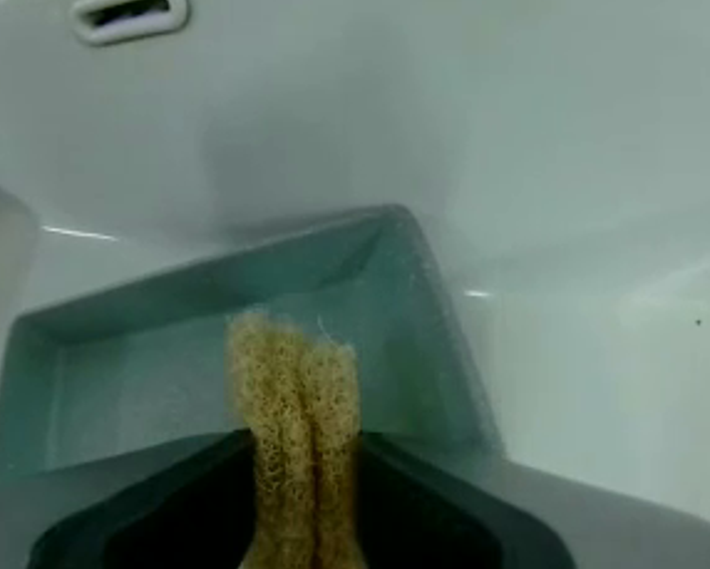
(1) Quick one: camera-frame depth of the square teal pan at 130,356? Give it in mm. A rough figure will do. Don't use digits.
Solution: One hundred sixty-two millimetres.
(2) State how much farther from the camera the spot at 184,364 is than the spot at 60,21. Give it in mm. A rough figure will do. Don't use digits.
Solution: Sixty-three millimetres.
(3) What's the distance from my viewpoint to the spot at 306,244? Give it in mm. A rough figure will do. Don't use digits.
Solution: One hundred forty millimetres.
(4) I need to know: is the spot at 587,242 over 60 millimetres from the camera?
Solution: Yep.
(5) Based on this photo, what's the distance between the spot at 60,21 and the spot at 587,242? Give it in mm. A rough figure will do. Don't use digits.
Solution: Two hundred fourteen millimetres.
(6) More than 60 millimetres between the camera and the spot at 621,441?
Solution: Yep.
